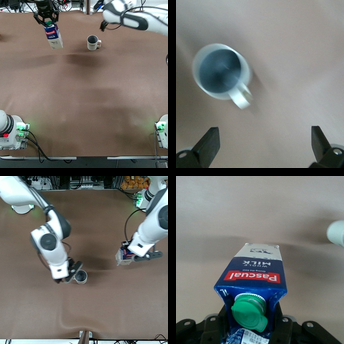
**Question:** Is the cup at (x=220, y=71) less than 27 cm from the gripper's fingertips? Reply YES or NO.
**Answer:** YES

